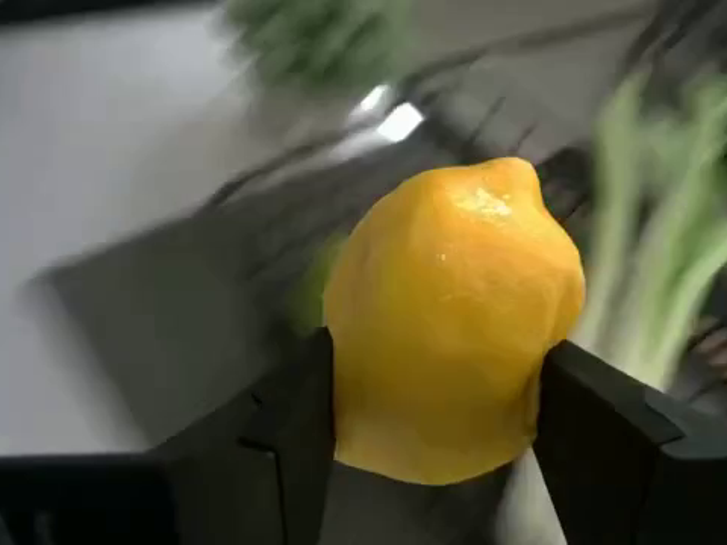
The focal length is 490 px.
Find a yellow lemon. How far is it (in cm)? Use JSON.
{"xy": [453, 317], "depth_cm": 8.5}
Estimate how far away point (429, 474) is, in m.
0.098
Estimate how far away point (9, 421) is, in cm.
25.2
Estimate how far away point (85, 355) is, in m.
0.280
